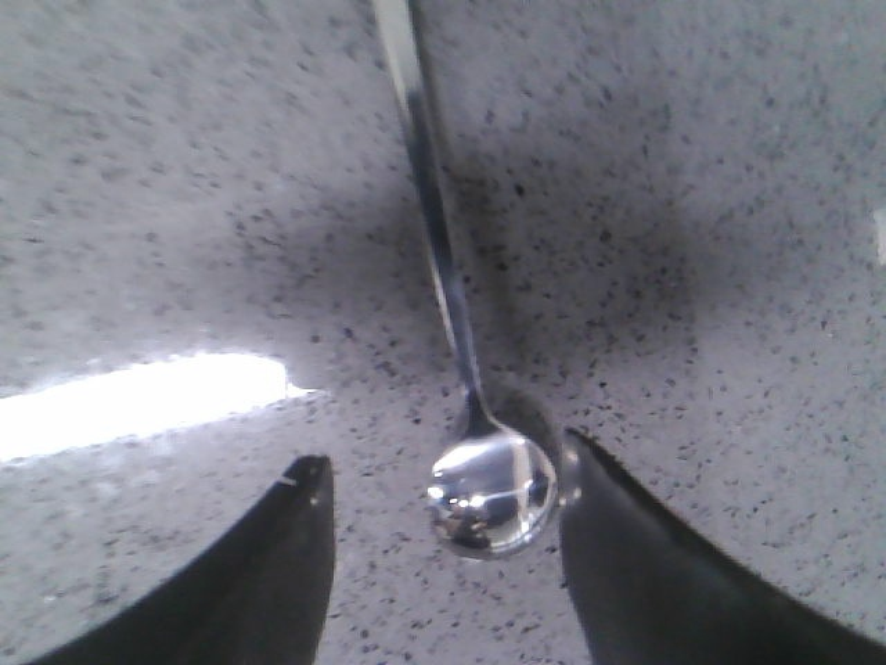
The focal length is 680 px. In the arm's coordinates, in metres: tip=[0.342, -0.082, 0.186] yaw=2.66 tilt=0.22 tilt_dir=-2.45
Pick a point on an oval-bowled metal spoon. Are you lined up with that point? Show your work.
Oval-bowled metal spoon: pixel (493, 478)
Where the gripper would land: (430, 390)
Gap right in the image ~ 0.017 m
Gap up in the image ~ -0.027 m
Image right, in the arm's axes = (cos(yaw), sin(yaw)) = (cos(2.66), sin(2.66)) = (-0.886, 0.463)
Image up, in the arm's axes = (-sin(yaw), cos(yaw)) = (-0.463, -0.886)
Move = gap right * image right + gap up * image up = 0.017 * (-0.886, 0.463) + (-0.027) * (-0.463, -0.886) = (-0.003, 0.032) m
Goal = tip + move = (0.342, -0.082) + (-0.003, 0.032) = (0.339, -0.050) m
Distance to move = sqrt((-0.003)**2 + 0.032**2) = 0.032 m
Lined up (within 0.02 m)? 0.032 >= 0.02, so no
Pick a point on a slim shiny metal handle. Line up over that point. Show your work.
Slim shiny metal handle: pixel (447, 290)
Where the gripper would land: (430, 390)
Gap right in the image ~ 0.006 m
Gap up in the image ~ 0.028 m
Image right, in the arm's axes = (cos(yaw), sin(yaw)) = (cos(2.66), sin(2.66)) = (-0.886, 0.463)
Image up, in the arm's axes = (-sin(yaw), cos(yaw)) = (-0.463, -0.886)
Move = gap right * image right + gap up * image up = 0.006 * (-0.886, 0.463) + 0.028 * (-0.463, -0.886) = (-0.018, -0.022) m
Goal = tip + move = (0.342, -0.082) + (-0.018, -0.022) = (0.324, -0.104) m
Distance to move = sqrt((-0.018)**2 + (-0.022)**2) = 0.028 m
Lined up before moving (within 0.02 m)? 0.028 >= 0.02, so no
